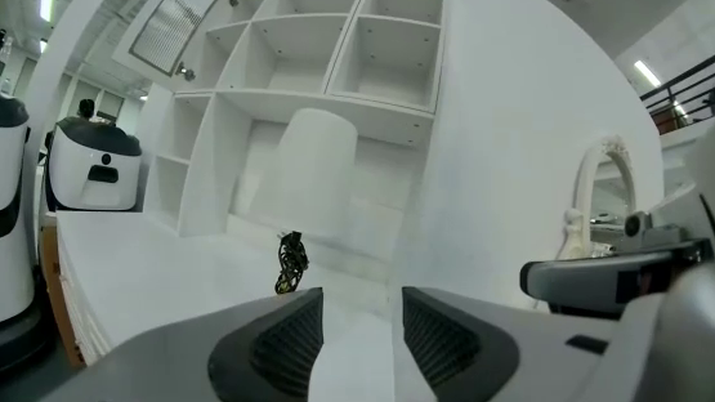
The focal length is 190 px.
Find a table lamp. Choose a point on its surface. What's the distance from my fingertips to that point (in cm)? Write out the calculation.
Where the fingertips would meet: pixel (378, 279), depth ≈ 11.0 cm
Table lamp: pixel (312, 169), depth ≈ 24.8 cm
Forward = object depth - fingertip depth = 24.8 - 11.0 = 13.8 cm
Right of the fingertips ≈ -7.7 cm
Down from the fingertips ≈ -8.1 cm
Straight-line distance = √(forward² + right² + down²) = √(13.8² + (-7.7)² + (-8.1)²) = 17.8 cm
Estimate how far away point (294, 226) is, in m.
0.23
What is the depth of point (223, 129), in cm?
61.0
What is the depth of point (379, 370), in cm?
25.9
